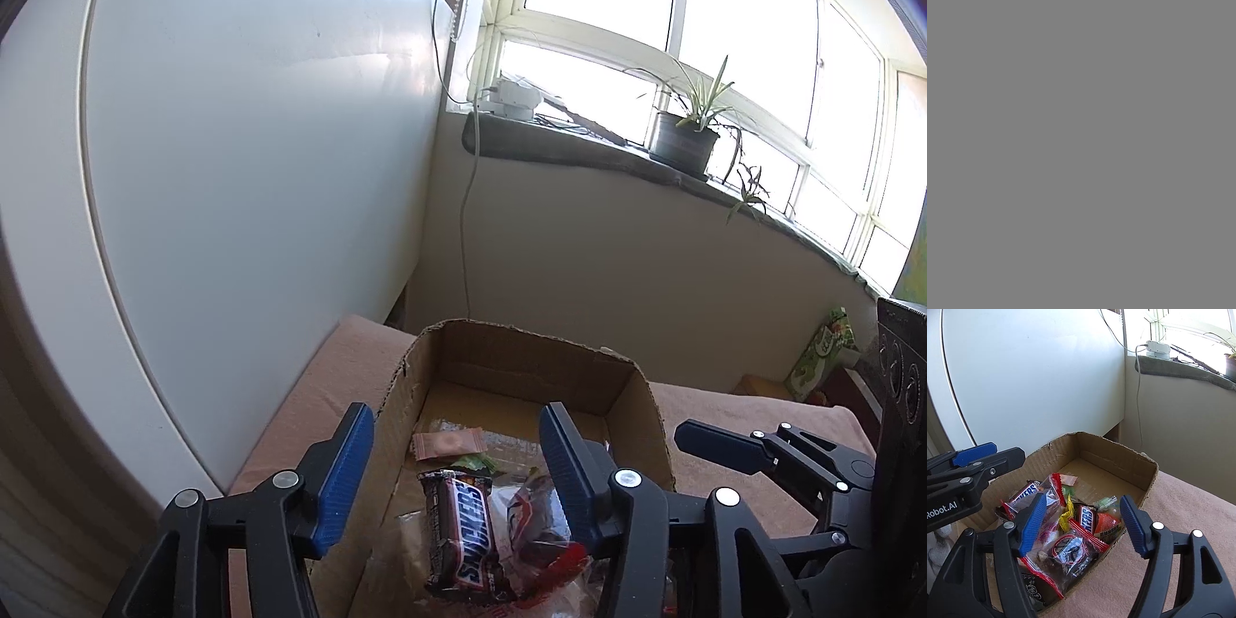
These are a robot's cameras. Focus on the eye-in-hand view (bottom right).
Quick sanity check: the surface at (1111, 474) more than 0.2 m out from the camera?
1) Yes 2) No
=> 1)
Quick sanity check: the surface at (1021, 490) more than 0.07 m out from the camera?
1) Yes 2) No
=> 1)
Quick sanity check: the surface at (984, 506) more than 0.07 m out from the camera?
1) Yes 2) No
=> 1)
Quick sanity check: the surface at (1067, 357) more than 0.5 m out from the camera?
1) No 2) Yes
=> 1)
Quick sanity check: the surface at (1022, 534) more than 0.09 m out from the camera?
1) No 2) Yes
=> 1)
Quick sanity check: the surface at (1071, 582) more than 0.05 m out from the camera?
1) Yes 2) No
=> 1)
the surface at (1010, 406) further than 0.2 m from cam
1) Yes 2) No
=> 1)
